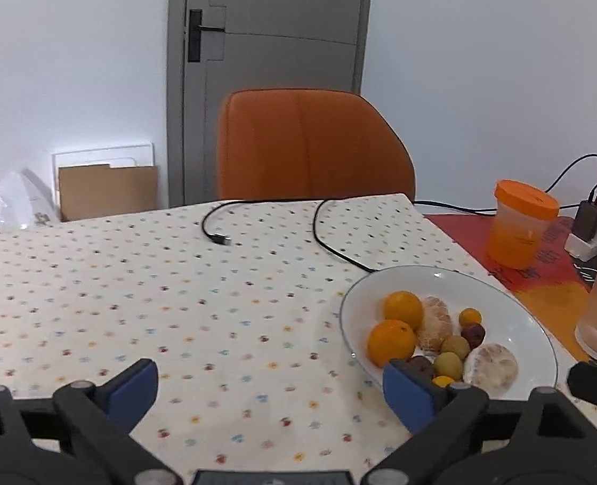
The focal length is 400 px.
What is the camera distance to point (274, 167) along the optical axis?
2.315 feet

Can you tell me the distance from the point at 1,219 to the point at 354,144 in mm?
1422

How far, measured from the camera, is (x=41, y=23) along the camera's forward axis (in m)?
1.203

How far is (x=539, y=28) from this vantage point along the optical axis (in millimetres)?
815

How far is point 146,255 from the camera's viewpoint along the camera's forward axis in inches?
17.69

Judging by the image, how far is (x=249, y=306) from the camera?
1.256 ft

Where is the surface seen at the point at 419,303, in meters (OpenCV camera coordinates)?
(0.113, 0.055, 0.355)

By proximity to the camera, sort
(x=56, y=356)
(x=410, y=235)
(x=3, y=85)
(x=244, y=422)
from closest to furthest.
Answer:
(x=244, y=422) < (x=56, y=356) < (x=410, y=235) < (x=3, y=85)

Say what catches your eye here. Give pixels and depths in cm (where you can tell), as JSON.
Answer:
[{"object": "black cable", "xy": [320, 242]}, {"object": "dotted tablecloth", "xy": [106, 309], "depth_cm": 35.5}]

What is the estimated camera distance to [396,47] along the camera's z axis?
1485mm

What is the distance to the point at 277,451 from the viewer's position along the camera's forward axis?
0.800ft

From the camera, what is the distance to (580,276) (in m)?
0.535

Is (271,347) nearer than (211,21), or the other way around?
(271,347)

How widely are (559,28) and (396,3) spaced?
0.837 m

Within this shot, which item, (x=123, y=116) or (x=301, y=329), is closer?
(x=301, y=329)

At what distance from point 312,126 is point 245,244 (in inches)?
15.40

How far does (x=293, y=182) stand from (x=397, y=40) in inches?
43.48

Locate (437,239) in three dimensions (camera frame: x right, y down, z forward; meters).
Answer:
(0.205, -0.007, 0.563)
